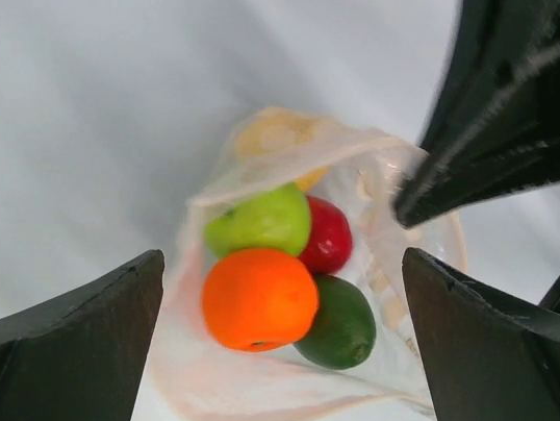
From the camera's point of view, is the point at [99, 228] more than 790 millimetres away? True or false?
False

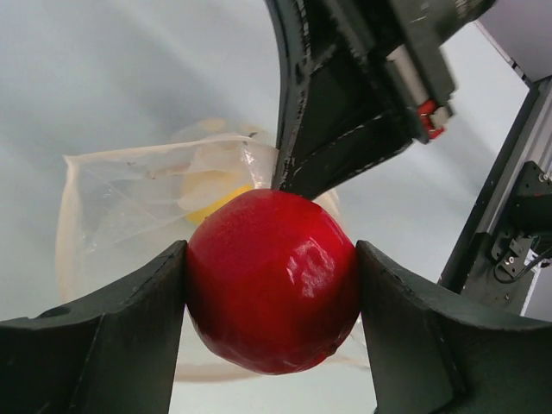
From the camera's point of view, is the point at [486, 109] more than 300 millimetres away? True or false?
True

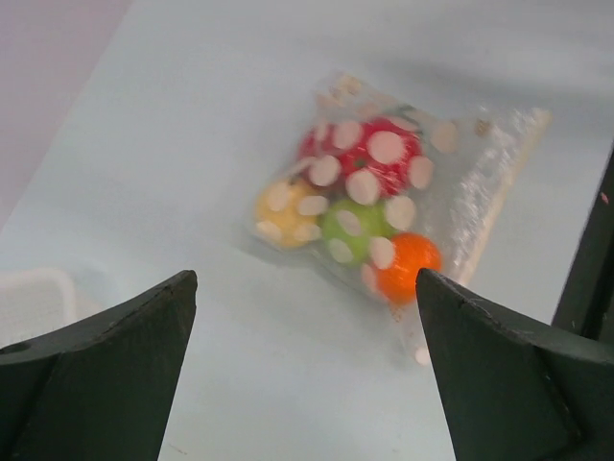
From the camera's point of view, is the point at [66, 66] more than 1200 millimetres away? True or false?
False

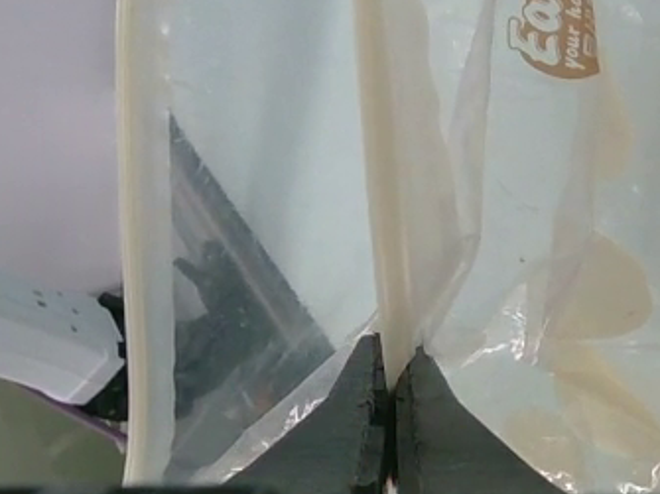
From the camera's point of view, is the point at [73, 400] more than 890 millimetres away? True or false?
False

